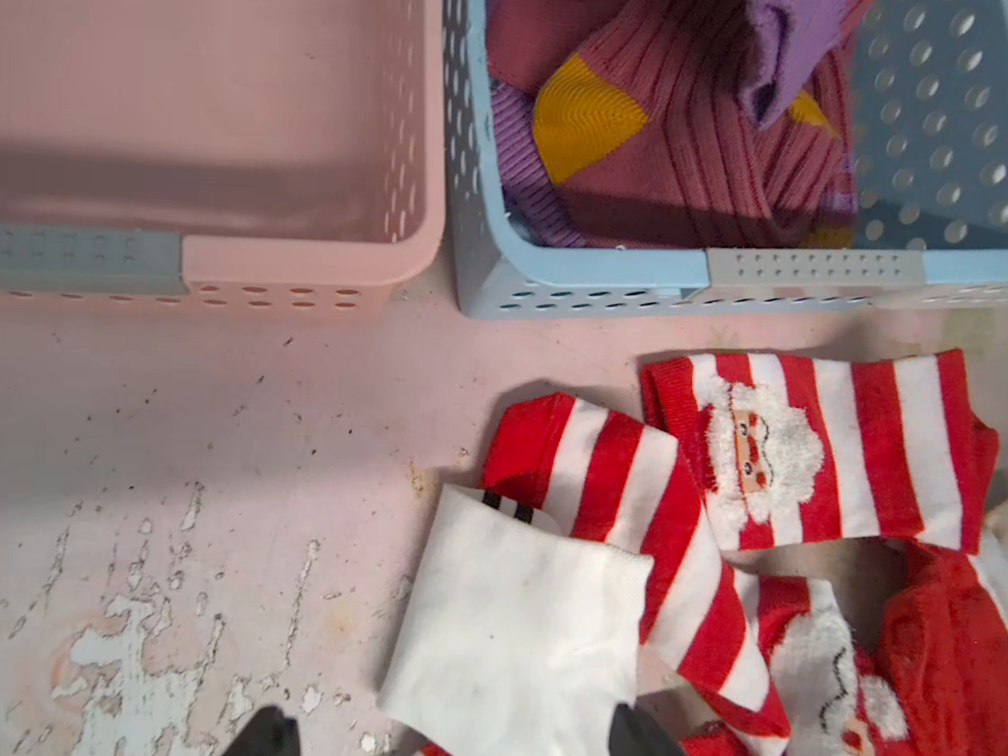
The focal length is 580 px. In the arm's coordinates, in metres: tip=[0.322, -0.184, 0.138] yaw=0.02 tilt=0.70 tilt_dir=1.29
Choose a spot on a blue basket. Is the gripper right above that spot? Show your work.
Blue basket: at (958, 201)
Where the gripper would land: (376, 595)
Offset right in the image: about 0.220 m
Offset up in the image: about 0.140 m
Image right, in the arm's axes = (cos(yaw), sin(yaw)) = (cos(0.02), sin(0.02)) = (1.000, 0.020)
Image up, in the arm's axes = (-sin(yaw), cos(yaw)) = (-0.020, 1.000)
Move = offset right * image right + offset up * image up = 0.220 * (1.000, 0.020) + 0.140 * (-0.020, 1.000) = (0.217, 0.144) m
Goal = tip + move = (0.322, -0.184) + (0.217, 0.144) = (0.539, -0.040) m
Distance to move = sqrt(0.217^2 + 0.144^2) = 0.260 m
Lined up (within 0.02 m)? 0.260 >= 0.02, so no
